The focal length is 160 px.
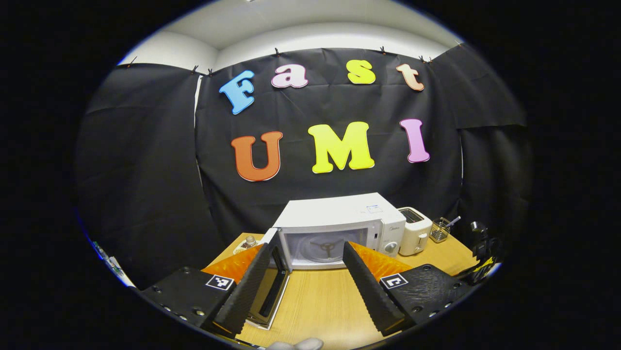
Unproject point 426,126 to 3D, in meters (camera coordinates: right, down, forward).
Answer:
(0.714, -0.356, 0.699)

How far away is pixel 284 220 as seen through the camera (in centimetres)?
46.1

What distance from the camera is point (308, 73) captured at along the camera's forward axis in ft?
2.408

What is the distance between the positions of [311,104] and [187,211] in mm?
994

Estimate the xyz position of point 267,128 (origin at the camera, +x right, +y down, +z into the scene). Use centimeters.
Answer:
(-23.4, -31.4, 79.6)

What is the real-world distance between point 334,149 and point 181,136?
2.974 feet

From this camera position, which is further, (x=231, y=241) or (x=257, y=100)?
(x=231, y=241)

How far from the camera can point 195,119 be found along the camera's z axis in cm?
77.0

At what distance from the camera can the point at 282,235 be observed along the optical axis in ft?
1.390

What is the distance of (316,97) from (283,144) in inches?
13.93

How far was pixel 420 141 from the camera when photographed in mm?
713

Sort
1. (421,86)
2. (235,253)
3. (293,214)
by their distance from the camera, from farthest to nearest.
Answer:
(421,86)
(235,253)
(293,214)

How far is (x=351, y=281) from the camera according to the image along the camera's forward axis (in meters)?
0.392

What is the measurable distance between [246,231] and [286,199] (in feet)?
1.206

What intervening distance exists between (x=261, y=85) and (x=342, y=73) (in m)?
0.500

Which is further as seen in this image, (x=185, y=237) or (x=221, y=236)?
(x=221, y=236)

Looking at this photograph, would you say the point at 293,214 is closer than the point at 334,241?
Yes

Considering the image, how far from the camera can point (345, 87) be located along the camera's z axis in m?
0.746

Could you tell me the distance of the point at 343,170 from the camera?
2.626 feet

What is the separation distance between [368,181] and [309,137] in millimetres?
407

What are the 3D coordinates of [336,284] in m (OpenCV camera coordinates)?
(0.089, 0.394, 0.389)

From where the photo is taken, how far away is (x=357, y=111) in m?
0.769

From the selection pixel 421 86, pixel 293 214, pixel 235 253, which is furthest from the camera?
pixel 421 86
